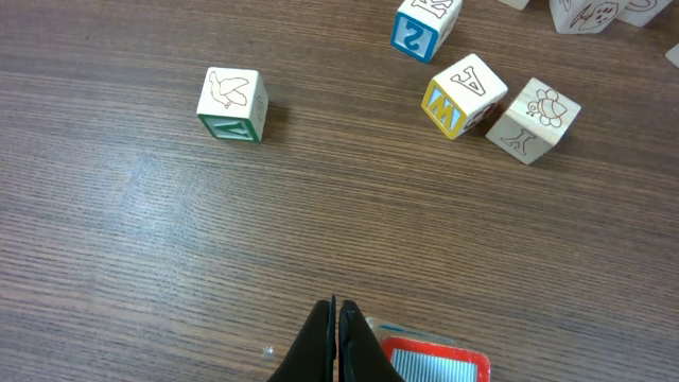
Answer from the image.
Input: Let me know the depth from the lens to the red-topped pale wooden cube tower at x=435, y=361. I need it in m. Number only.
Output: 0.091
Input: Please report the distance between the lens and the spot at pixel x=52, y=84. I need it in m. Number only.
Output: 0.226
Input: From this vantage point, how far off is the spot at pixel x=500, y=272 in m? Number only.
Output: 0.187
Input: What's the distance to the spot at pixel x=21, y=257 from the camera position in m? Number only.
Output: 0.191
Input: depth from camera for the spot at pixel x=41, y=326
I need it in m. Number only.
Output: 0.180
